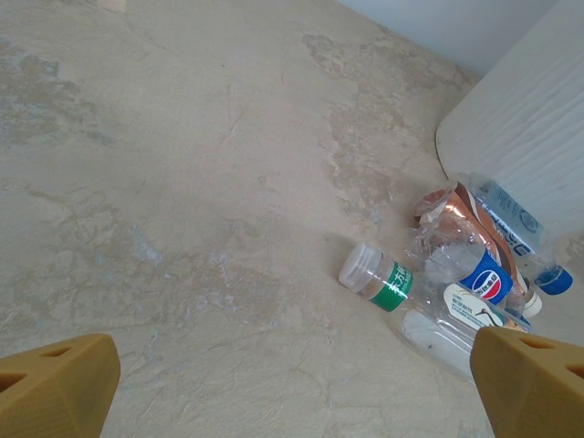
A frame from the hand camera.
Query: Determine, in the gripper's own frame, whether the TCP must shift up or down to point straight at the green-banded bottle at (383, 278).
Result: The gripper should go down.
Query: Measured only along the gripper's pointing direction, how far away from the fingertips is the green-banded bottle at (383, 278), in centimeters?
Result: Still 16.5 cm.
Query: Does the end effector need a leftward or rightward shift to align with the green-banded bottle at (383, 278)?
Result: Right, no doubt.
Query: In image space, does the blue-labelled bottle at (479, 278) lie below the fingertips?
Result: No.
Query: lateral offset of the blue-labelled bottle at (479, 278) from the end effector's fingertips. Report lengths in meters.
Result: That's 0.162 m right.
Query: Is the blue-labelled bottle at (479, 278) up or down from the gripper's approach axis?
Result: Move the gripper down.
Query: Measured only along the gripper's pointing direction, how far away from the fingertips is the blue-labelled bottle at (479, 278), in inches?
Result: 7.2 in from the fingertips.
